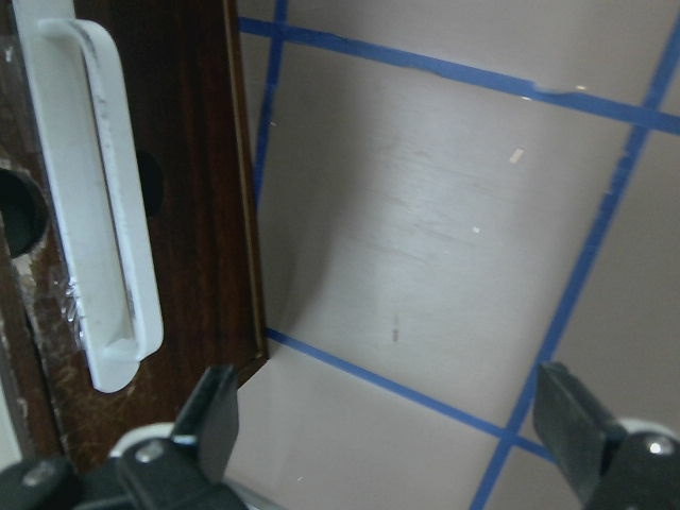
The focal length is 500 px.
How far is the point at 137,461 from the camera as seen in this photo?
9.5 centimetres

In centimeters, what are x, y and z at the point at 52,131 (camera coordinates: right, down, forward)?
(-13.1, -5.4, 22.0)

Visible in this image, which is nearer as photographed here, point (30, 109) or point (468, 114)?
point (30, 109)

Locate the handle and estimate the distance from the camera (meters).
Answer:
[95,214], 0.241 meters

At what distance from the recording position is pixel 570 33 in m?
0.28

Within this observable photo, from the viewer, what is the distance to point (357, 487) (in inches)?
17.36

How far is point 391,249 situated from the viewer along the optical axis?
361 mm

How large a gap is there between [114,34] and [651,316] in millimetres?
348

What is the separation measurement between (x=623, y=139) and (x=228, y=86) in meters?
0.25

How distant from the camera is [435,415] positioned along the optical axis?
1.276ft

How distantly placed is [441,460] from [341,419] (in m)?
0.09

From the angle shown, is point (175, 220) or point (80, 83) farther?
point (175, 220)

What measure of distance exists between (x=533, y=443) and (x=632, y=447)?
29.2 centimetres

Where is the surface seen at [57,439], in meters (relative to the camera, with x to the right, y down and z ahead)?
(-0.141, 0.090, 0.240)

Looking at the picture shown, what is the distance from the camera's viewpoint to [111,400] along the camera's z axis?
10.60 inches

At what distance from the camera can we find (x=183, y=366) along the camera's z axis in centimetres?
32.3

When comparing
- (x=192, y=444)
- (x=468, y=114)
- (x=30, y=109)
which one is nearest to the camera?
(x=192, y=444)

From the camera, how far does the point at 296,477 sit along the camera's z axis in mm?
466
